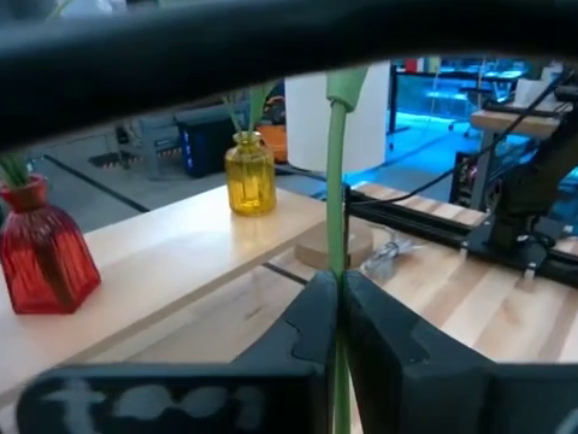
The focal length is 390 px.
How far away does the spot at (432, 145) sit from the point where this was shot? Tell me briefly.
That's 4.227 metres.
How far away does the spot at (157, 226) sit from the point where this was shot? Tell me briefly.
That's 0.481 metres.
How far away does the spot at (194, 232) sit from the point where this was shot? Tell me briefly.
That's 0.460 metres.
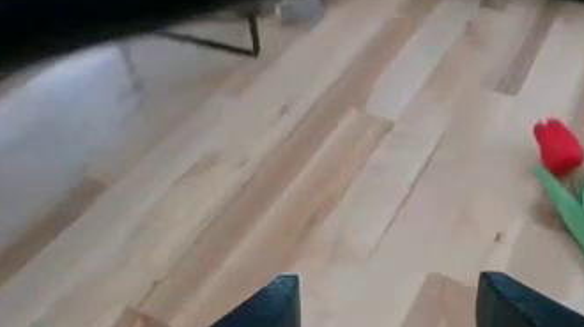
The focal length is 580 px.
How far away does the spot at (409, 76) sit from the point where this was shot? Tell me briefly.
That's 0.561 metres.
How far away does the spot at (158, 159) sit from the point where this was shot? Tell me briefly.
That's 0.501 metres.
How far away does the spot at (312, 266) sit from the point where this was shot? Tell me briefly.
That's 0.398 metres.
